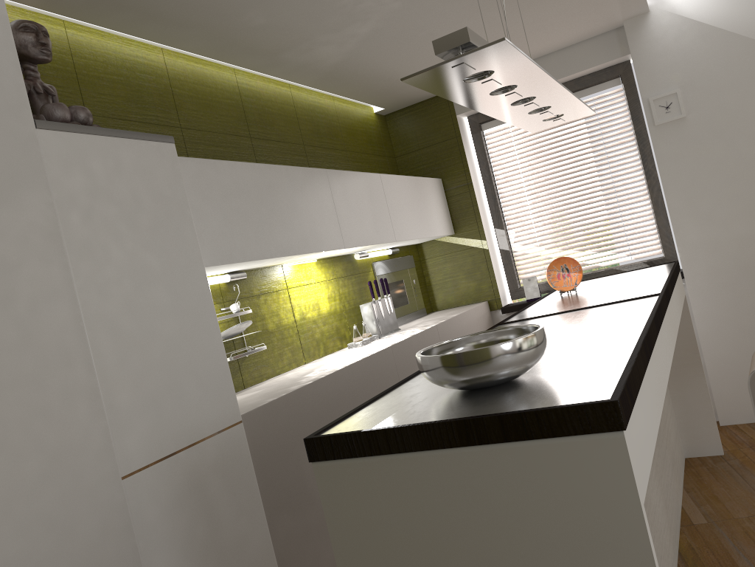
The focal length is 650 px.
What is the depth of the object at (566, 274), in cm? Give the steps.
Edges: (546, 274), (582, 274)
Actual span ≈ 18.7 cm
Span in pixels = 582 − 546 = 36 px
Depth = focal length × actual span / span in pixels = 650 × 18.7 / 36 = 337.6 cm
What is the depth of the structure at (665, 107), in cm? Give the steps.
Edges: (652, 111), (682, 102)
Actual span ≈ 20.2 cm
Span in pixels = √((682 − 652)² + (111 − 102)²) = 31 px
Depth = focal length × actual span / span in pixels = 650 × 20.2 / 31 = 423.5 cm
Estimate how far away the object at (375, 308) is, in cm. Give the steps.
Edges: (369, 281), (381, 336)
Actual span ≈ 34.6 cm
Span in pixels = √((381 − 369)² + (336 − 281)²) = 56 px
Depth = focal length × actual span / span in pixels = 650 × 34.6 / 56 = 401.6 cm
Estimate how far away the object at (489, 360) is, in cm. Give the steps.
Edges: (419, 370), (546, 339)
Actual span ≈ 31.1 cm
Span in pixels = √((546 − 419)² + (370 − 339)²) = 131 px
Depth = focal length × actual span / span in pixels = 650 × 31.1 / 131 = 154.3 cm
